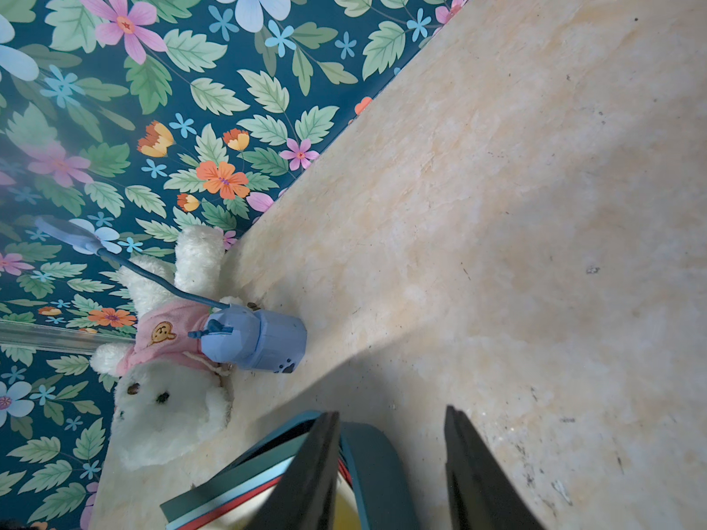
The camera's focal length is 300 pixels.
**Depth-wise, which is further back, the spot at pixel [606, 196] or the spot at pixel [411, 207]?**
the spot at pixel [411, 207]

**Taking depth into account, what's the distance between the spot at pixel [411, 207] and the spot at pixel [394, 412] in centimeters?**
18.3 cm

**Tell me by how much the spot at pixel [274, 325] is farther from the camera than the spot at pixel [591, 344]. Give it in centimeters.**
16.5 cm

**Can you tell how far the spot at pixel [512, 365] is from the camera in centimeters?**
19.3 cm

